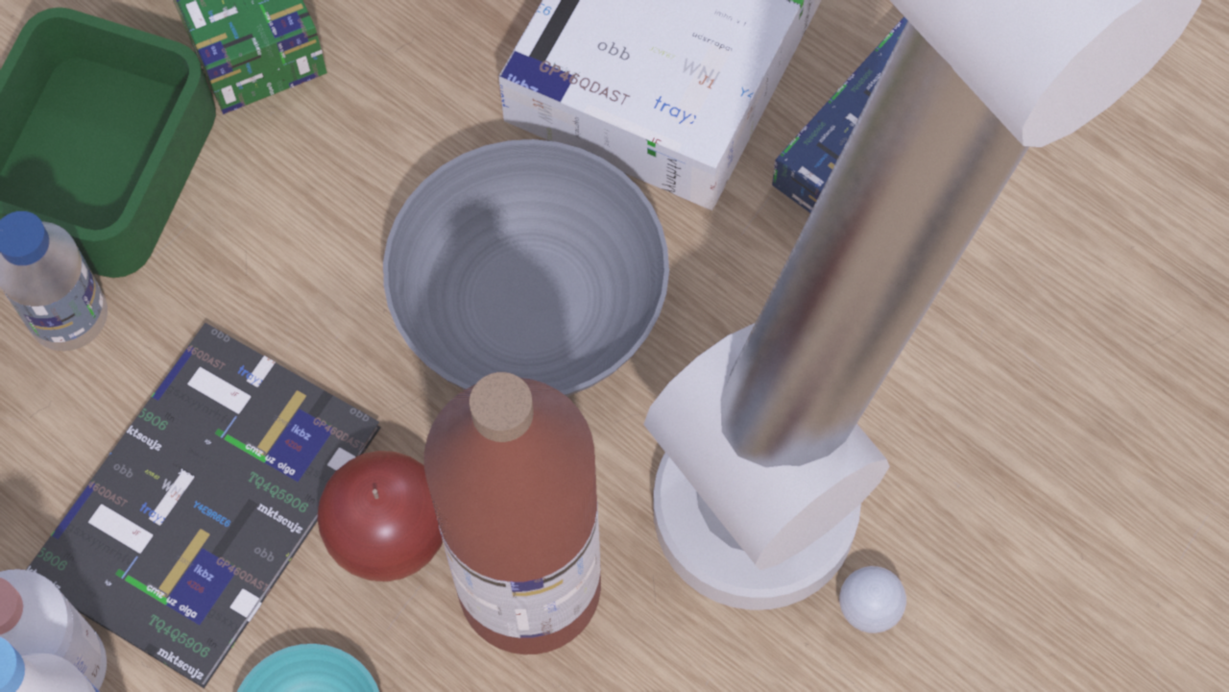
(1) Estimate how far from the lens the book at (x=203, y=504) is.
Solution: 4.4 ft
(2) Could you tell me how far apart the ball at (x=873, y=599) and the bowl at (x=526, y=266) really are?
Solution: 1.0 ft
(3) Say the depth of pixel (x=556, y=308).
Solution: 4.6 ft
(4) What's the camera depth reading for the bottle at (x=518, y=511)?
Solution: 3.5 ft
